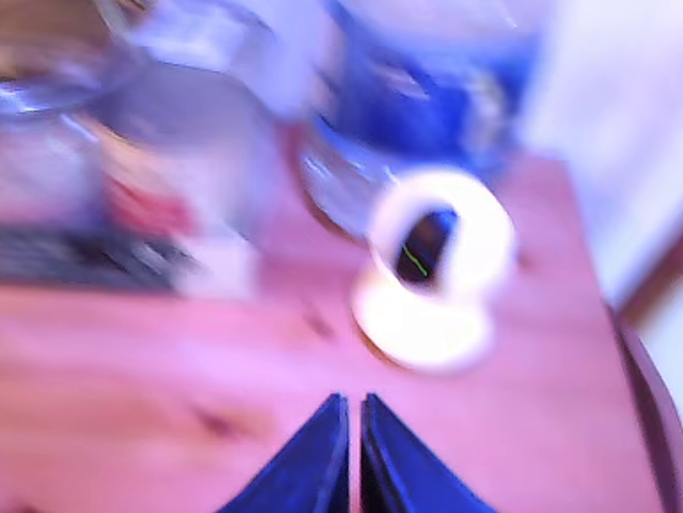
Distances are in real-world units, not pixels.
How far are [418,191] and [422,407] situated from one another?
0.426ft

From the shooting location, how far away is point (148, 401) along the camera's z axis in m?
0.464

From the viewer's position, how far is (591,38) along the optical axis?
0.636 meters

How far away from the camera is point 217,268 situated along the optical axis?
0.512 metres

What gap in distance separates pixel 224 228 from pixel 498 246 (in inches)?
6.58

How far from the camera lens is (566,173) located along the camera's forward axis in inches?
27.68

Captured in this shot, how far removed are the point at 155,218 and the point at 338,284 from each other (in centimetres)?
14.0

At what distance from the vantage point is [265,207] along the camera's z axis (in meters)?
0.616

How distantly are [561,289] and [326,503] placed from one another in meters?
0.514

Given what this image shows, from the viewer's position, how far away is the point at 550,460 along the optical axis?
466mm

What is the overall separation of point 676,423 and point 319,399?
1.040 ft

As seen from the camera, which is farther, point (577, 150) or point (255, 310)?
point (577, 150)

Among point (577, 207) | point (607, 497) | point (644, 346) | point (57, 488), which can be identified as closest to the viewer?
point (57, 488)

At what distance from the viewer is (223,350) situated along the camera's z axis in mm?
501

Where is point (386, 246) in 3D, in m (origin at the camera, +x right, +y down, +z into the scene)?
(0.027, -0.006, 0.475)

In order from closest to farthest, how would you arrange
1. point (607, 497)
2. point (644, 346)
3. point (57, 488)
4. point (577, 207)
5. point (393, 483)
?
point (393, 483) < point (57, 488) < point (607, 497) < point (577, 207) < point (644, 346)

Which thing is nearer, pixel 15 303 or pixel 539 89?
pixel 15 303

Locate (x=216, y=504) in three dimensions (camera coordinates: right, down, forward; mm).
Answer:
(-65, 129, 420)

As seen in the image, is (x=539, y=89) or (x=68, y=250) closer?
(x=68, y=250)

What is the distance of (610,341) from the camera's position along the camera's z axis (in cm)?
54.9

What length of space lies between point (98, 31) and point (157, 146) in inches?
5.46

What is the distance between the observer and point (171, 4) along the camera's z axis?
591mm

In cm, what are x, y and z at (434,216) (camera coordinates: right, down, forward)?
(5.3, -2.3, 46.0)
